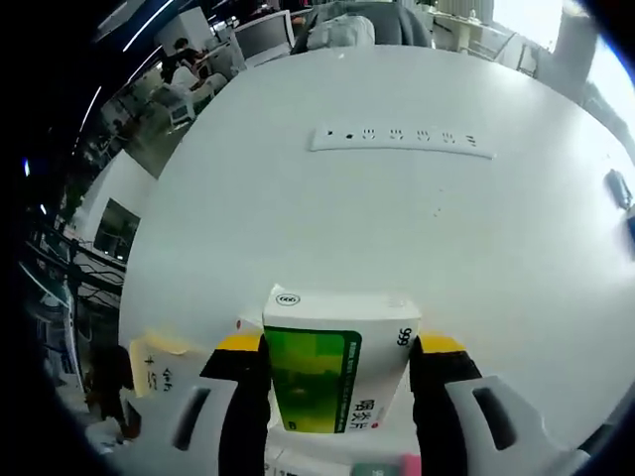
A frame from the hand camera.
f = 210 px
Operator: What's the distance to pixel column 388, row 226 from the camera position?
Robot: around 23.7 cm
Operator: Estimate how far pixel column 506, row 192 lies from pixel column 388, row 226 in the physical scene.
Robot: around 19.2 cm
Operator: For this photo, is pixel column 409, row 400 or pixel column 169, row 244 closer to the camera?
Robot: pixel column 409, row 400
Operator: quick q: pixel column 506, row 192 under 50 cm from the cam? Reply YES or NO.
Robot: YES
